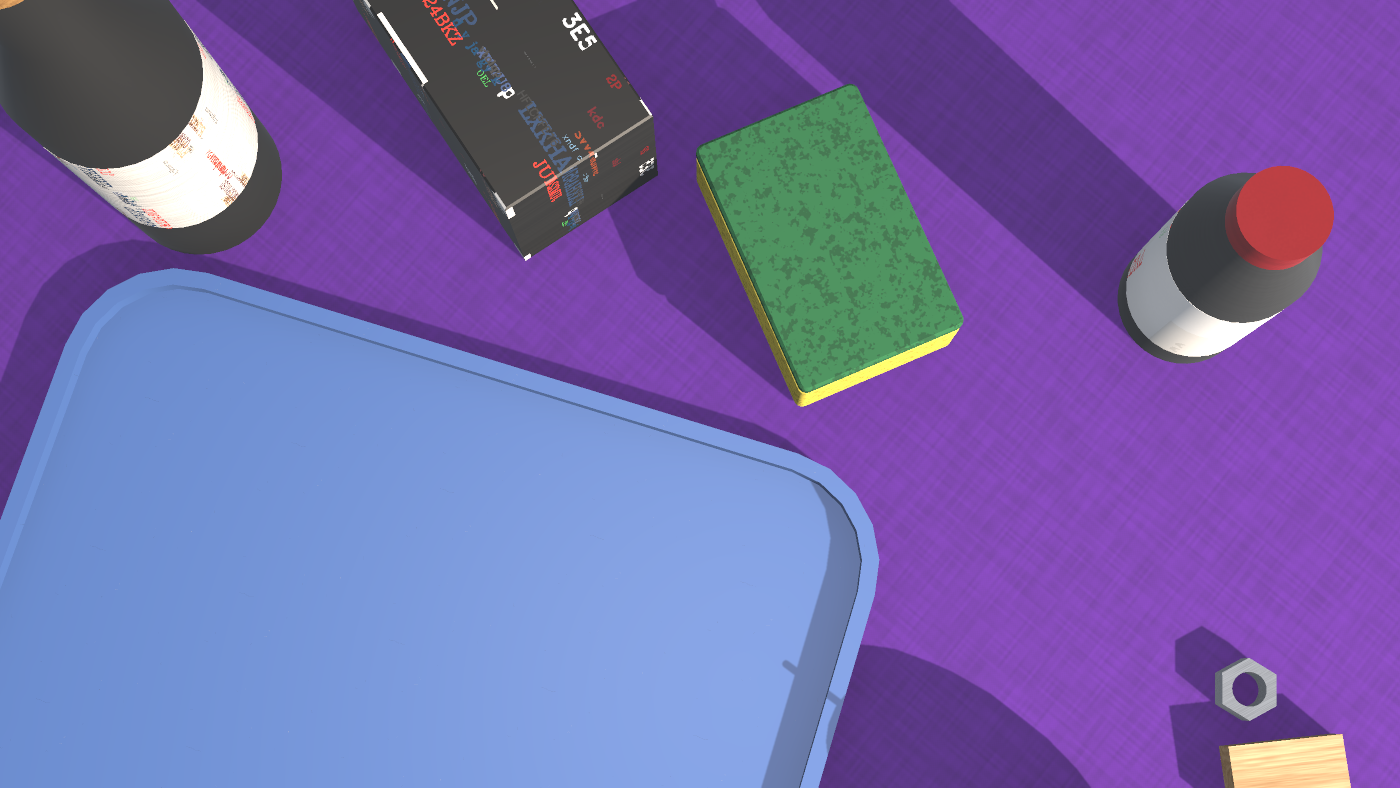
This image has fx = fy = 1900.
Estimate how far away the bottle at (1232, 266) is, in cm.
61.1
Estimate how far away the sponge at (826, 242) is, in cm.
68.1
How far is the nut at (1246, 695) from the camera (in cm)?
67.4
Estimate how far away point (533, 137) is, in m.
0.64
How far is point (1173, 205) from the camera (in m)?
0.72
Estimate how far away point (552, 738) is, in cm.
68.1
